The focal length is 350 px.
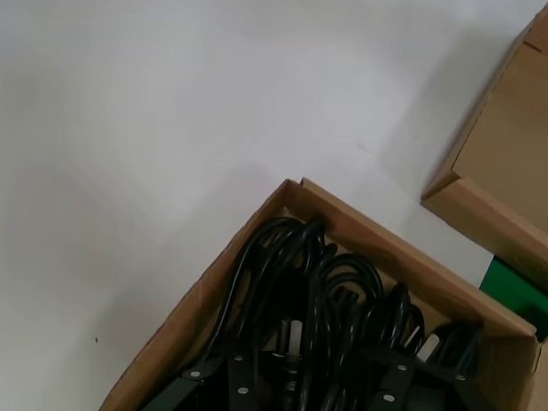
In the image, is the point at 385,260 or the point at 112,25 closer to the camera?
the point at 385,260

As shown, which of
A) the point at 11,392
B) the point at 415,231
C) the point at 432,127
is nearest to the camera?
the point at 11,392

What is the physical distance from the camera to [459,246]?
0.284 metres

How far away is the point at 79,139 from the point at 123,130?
0.035m

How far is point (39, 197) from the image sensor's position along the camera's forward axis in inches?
10.34

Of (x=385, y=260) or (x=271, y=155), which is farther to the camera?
(x=271, y=155)

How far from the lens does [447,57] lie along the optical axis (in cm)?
35.3

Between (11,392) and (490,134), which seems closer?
(11,392)

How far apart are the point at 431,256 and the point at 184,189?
0.205m

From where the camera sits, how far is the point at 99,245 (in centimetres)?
25.5

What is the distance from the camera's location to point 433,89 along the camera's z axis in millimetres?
337

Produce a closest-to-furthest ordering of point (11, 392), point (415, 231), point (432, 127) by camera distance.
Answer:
point (11, 392) → point (415, 231) → point (432, 127)

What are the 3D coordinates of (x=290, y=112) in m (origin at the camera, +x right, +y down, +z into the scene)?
(0.015, -0.083, 0.311)

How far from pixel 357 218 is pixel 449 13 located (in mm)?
298

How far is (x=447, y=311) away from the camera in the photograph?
0.247 metres

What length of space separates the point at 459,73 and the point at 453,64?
1.3 centimetres

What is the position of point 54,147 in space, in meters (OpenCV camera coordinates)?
(-0.177, -0.047, 0.277)

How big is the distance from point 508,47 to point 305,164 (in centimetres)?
27.0

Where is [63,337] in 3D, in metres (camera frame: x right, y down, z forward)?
(-0.143, 0.090, 0.232)

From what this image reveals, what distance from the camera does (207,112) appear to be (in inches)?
11.89

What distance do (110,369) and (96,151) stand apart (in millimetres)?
166

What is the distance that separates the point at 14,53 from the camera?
0.302 metres

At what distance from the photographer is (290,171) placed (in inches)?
11.46
